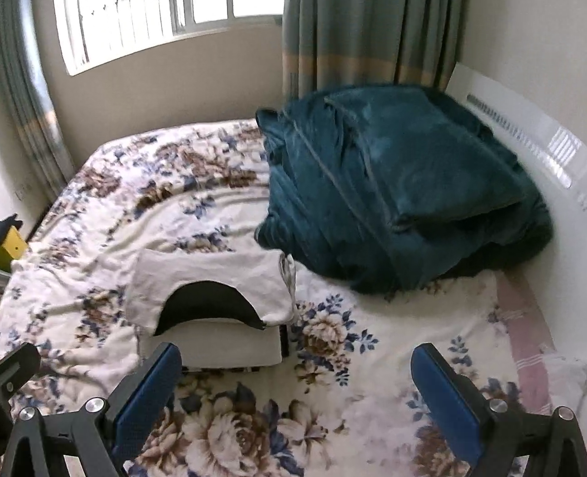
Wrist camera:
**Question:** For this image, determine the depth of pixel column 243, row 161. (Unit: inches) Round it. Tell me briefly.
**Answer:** Approximately 43 in.

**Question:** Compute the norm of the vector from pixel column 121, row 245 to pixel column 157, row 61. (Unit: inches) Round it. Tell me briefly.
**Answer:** 50 in or so.

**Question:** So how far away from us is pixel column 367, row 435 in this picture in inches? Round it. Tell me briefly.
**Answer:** Pixel column 367, row 435 sits about 18 in away.

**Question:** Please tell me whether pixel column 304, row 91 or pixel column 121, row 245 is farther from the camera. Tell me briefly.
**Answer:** Pixel column 304, row 91 lies farther out.

